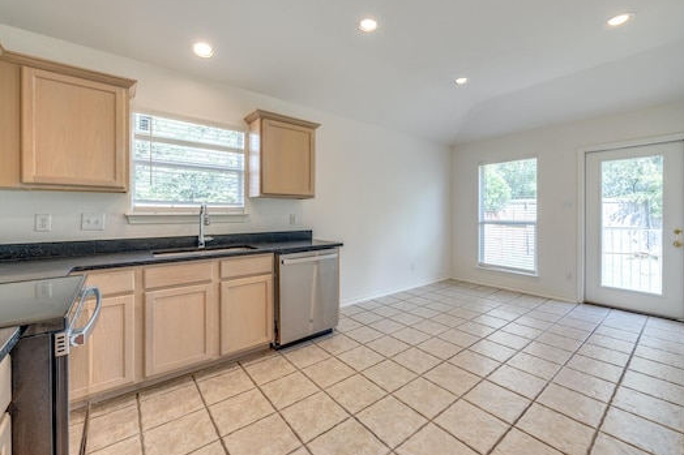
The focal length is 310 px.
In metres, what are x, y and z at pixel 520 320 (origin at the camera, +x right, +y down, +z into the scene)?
(1.99, 1.02, 3.34)

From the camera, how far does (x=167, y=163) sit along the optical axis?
277 cm

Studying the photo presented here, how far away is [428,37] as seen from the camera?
258 centimetres

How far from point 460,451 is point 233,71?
10.8ft

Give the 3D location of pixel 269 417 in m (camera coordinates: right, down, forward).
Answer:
(-0.42, 1.14, 1.89)

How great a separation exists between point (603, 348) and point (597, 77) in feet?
8.98

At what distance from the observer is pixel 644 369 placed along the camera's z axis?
2.27 metres

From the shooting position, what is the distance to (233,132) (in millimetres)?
3107

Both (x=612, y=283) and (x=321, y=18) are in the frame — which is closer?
(x=321, y=18)

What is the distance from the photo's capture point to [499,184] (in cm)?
470

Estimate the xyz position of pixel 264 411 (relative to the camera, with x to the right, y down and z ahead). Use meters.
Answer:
(-0.47, 1.14, 1.95)

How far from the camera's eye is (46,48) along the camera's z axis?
2271 mm

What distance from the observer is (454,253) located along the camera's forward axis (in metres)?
5.31

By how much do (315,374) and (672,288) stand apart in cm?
400

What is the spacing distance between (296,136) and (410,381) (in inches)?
95.8

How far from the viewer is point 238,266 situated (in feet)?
8.27

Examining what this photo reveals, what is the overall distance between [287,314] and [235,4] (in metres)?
2.46

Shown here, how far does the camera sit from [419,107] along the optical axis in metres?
3.97

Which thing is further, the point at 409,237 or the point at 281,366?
the point at 409,237

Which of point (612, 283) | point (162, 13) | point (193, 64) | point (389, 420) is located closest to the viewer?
point (389, 420)

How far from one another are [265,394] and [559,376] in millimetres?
2118

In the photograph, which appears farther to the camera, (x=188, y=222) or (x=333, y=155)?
(x=333, y=155)

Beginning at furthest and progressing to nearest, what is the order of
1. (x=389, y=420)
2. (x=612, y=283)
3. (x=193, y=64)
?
(x=612, y=283)
(x=193, y=64)
(x=389, y=420)
